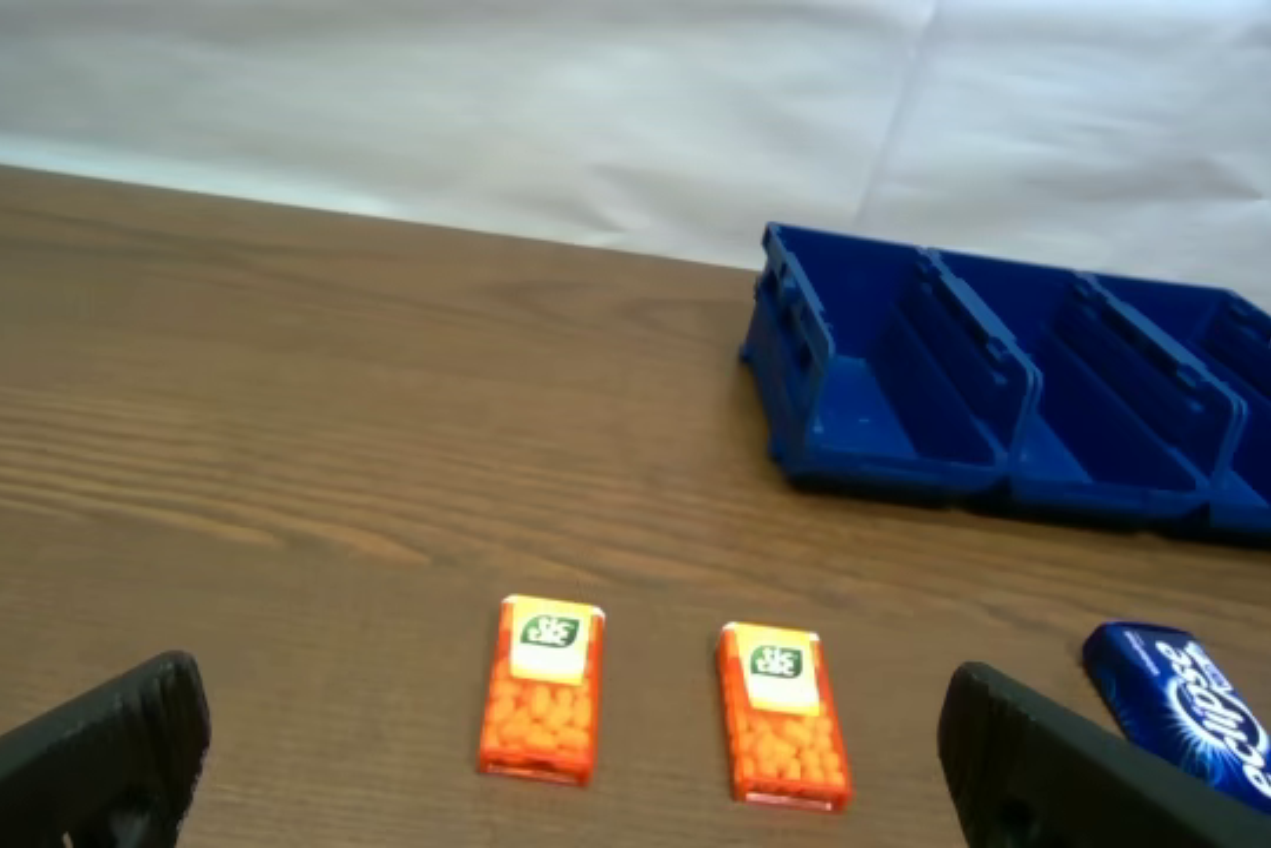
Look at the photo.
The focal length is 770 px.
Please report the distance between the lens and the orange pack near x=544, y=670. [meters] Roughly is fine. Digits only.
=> 0.26
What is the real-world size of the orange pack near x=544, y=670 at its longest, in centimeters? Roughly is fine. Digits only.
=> 6
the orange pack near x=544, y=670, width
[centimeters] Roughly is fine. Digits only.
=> 4
